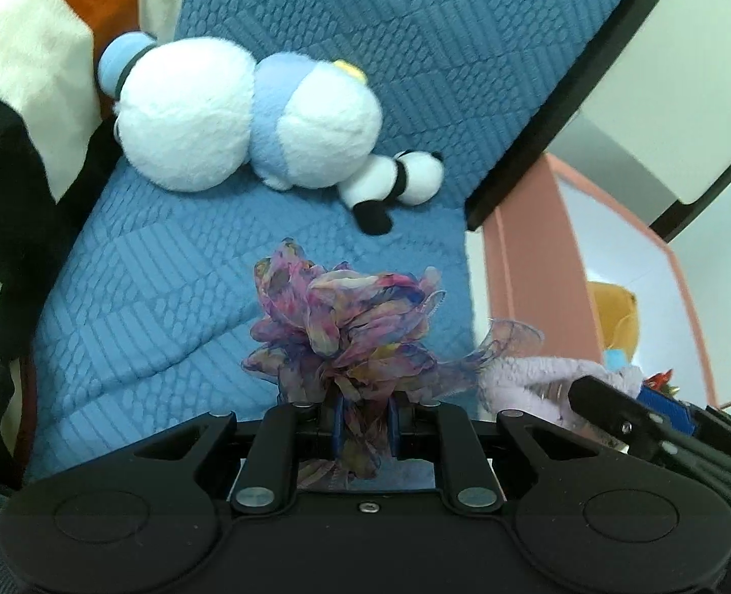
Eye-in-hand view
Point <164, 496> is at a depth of 53 mm.
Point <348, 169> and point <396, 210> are 95 mm apart.
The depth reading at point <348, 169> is 303 mm.
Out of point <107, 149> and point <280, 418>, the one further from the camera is point <107, 149>.
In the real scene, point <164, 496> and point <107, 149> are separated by 342 mm, point to point.
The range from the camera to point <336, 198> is 360 mm.
